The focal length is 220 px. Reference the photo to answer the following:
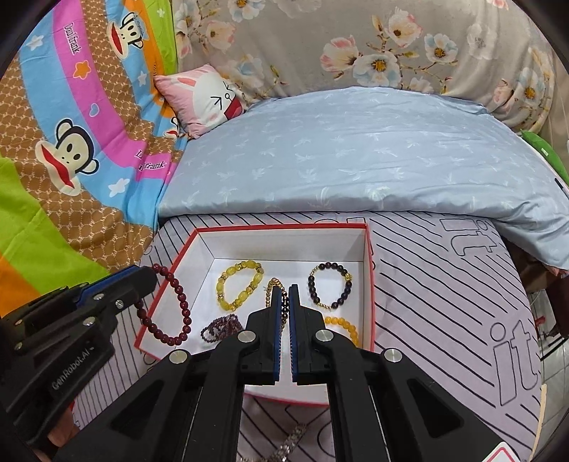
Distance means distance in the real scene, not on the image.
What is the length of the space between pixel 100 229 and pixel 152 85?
2.134ft

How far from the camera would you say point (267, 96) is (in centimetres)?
93.0

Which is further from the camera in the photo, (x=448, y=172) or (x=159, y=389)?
(x=448, y=172)

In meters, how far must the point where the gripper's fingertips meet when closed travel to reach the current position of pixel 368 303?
0.094

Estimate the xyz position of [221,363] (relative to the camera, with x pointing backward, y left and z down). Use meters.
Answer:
(-0.063, 0.022, 0.042)

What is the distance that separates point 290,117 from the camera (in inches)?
27.13

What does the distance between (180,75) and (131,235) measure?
2.362 ft

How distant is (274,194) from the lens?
363mm

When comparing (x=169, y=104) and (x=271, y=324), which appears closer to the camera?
(x=271, y=324)

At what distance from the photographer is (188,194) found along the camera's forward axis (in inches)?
17.19

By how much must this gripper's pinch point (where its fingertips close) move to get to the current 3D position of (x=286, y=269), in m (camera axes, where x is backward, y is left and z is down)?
(-0.163, 0.000, 0.003)

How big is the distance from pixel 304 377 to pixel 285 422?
0.522 feet

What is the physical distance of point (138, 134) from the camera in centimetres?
54.0

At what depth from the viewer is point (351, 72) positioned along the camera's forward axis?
29.57 inches

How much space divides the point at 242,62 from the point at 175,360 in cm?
114.6

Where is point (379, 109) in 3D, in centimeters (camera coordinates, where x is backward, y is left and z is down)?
(-63.0, -33.3, -45.7)

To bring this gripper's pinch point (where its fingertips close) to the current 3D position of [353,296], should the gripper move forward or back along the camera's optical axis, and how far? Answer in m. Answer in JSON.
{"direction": "forward", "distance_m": 0.112}

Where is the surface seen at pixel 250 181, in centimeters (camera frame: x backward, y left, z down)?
(-41.2, 6.8, -11.1)

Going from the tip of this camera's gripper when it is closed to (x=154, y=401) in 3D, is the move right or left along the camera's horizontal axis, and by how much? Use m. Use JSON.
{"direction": "left", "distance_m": 0.044}

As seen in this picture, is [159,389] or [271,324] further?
[271,324]

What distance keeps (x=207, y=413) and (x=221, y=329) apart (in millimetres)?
212

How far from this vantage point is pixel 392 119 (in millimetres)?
552

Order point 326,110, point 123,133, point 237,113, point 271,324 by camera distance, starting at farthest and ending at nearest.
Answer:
point 237,113, point 326,110, point 123,133, point 271,324

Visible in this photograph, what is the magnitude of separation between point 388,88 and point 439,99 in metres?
0.245

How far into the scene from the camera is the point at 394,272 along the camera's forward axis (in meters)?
0.248

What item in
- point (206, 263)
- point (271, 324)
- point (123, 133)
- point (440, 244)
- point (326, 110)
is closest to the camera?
point (271, 324)

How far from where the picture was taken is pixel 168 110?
70.2 centimetres
